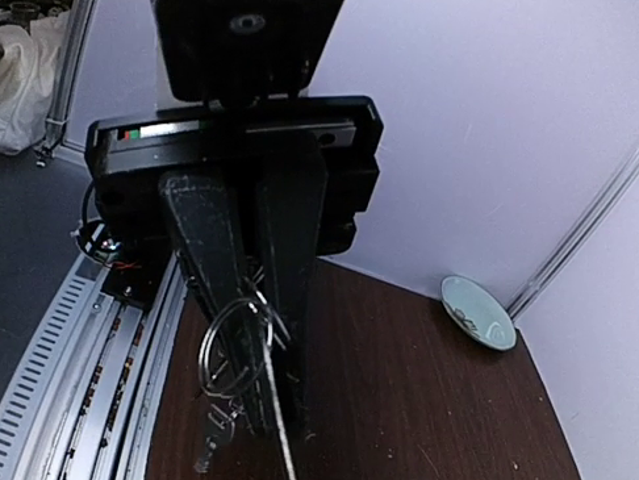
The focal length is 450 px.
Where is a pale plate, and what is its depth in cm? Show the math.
Position in the image: (476, 312)
Endpoints: (444, 279), (512, 347)
Size in pixels = √((512 - 444)² + (347 - 279)²) = 96 px
Actual size ≈ 19.6 cm
Depth = focal length · actual size / size in pixels = 450 · 19.6 / 96 = 91.9 cm
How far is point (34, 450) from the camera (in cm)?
32.8
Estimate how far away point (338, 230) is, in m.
0.180
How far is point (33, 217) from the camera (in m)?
0.526
